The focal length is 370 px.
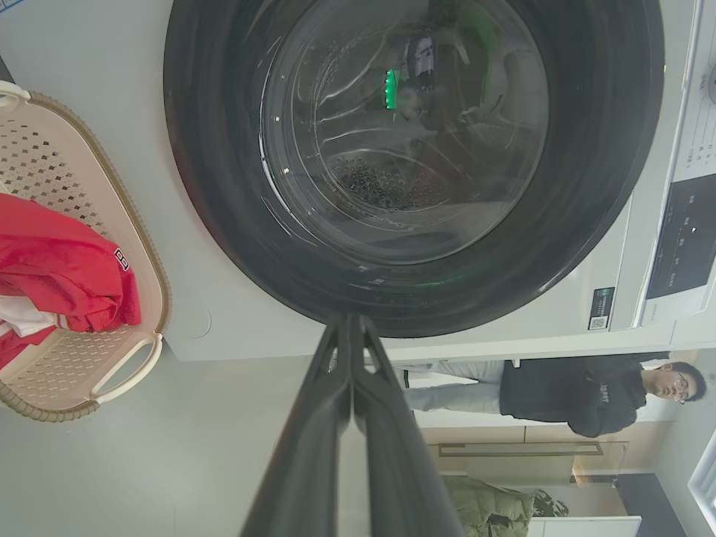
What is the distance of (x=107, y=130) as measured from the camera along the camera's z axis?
1.321 ft

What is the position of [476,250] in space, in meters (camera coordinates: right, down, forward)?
(0.131, -0.019, 0.416)

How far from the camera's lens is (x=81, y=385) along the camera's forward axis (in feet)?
1.121

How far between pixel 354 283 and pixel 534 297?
0.193 metres

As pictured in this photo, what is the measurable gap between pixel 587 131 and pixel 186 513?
79.9cm

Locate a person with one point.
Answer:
(567, 391)

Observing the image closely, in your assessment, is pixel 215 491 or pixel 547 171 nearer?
pixel 547 171

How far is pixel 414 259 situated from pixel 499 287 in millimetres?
97

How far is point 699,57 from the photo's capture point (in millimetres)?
315

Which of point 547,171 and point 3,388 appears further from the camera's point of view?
point 547,171

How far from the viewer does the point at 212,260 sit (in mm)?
482

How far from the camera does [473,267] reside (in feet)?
1.359

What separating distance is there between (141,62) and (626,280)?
58.5 centimetres

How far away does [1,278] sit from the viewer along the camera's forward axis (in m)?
0.316

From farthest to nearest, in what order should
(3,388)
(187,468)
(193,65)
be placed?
(187,468) → (193,65) → (3,388)

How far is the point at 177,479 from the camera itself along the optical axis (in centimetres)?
61.5

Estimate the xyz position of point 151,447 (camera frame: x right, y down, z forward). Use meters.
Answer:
(-0.325, 0.283, 0.565)

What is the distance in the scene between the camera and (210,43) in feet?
1.068
